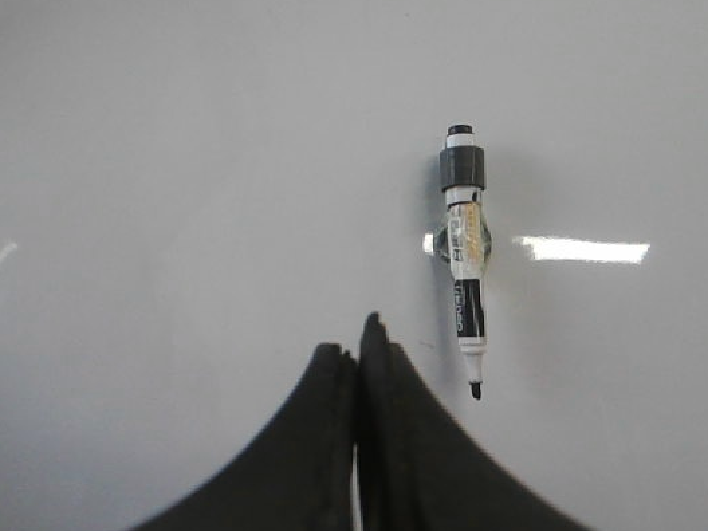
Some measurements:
The marker at 465,263 is how far from the camera? Round it.
approximately 33 centimetres
Estimate how far from the lens the spot at 94,402 is. Round it.
approximately 37 centimetres
Estimate how far from the lens the spot at 605,518 is. Round it.
approximately 35 centimetres
How far away from the viewer does the spot at 630,160 sit? Round it.
approximately 36 centimetres
depth from camera for the spot at 465,349
Round it.
approximately 33 centimetres
Checking: how far is the spot at 232,349 from my camera right now? Round it.
approximately 36 centimetres
Distance of the spot at 227,353 from the lens? Round it.
approximately 36 centimetres
distance from camera to the spot at 499,496? Round it.
approximately 7 centimetres
